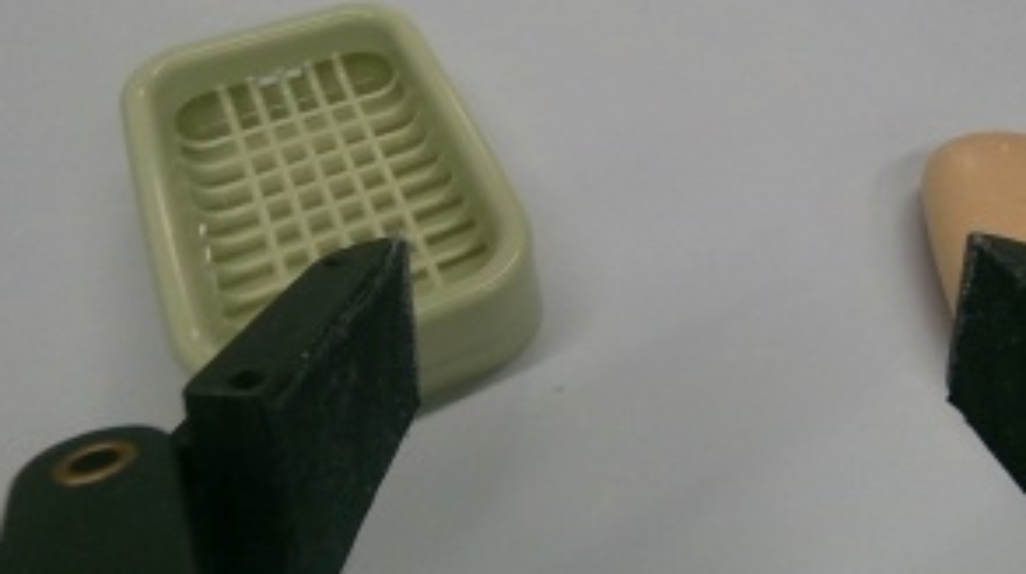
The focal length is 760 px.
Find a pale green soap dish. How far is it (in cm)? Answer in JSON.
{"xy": [309, 148], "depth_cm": 22.0}
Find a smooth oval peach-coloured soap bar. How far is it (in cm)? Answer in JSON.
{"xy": [1010, 187], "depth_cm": 21.2}
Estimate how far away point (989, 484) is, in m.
0.184
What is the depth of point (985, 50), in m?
0.287
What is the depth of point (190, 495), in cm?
6.5
